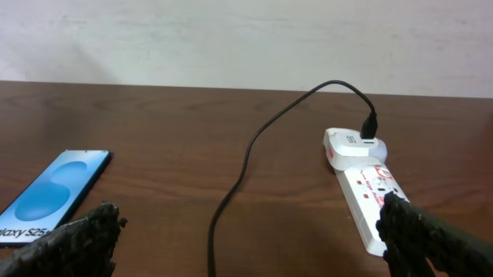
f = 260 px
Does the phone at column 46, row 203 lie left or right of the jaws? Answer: Pretty sure it's left.
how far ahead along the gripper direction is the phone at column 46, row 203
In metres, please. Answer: 0.166 m more.
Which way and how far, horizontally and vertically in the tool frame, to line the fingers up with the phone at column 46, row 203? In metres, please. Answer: The gripper should go 0.225 m to the left and 0.131 m down.
